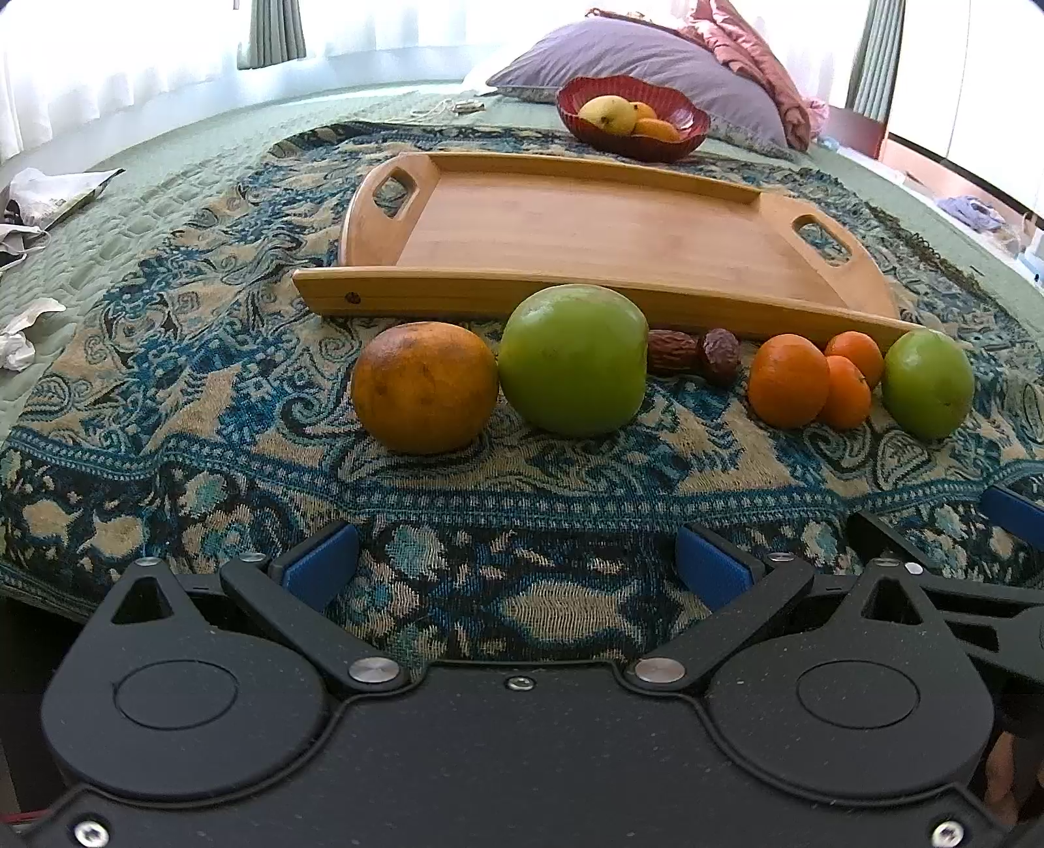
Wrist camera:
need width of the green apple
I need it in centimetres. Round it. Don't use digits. Five centimetres.
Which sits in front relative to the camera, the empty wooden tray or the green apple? The green apple.
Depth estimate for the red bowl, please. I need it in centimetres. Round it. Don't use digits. Fifty-seven centimetres.
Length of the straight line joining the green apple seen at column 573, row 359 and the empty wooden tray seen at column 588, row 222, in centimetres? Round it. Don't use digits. Twenty-one centimetres.
